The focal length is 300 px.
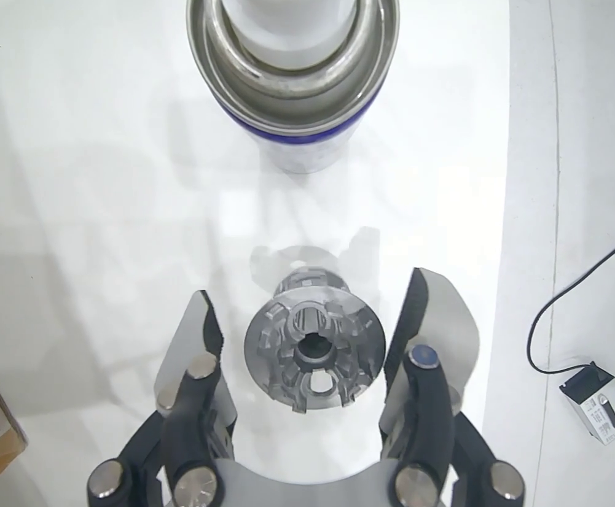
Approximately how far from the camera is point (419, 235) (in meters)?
0.16

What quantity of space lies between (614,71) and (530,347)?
0.71 meters

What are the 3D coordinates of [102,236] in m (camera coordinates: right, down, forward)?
(-0.113, -0.008, 0.165)

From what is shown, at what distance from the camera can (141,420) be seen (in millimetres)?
192

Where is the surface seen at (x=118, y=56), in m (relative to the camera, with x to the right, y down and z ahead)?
(-0.091, -0.094, 0.144)

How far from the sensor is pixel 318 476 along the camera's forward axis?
7.67 inches

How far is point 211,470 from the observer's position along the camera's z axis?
0.06 meters

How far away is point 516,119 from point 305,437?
2.592 feet

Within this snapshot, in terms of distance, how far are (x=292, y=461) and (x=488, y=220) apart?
7.76 inches

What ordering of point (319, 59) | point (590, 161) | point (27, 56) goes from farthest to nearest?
point (590, 161) → point (27, 56) → point (319, 59)

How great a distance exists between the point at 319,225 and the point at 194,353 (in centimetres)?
9.3

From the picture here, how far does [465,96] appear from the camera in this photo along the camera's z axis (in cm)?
14.4

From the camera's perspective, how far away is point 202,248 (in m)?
0.17

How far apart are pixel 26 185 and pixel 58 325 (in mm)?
82

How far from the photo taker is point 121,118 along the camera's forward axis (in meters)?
0.15

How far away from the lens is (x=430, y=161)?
151 millimetres

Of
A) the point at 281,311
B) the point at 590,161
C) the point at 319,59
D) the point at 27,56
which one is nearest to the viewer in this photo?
the point at 319,59

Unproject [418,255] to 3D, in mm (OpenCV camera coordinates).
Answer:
(61, 2, 163)

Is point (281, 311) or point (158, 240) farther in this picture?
point (158, 240)

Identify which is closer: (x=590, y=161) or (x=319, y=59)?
(x=319, y=59)

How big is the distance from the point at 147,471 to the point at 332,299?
0.07 meters

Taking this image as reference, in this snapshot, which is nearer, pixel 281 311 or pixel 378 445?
pixel 281 311

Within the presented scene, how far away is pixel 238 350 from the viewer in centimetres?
17.8
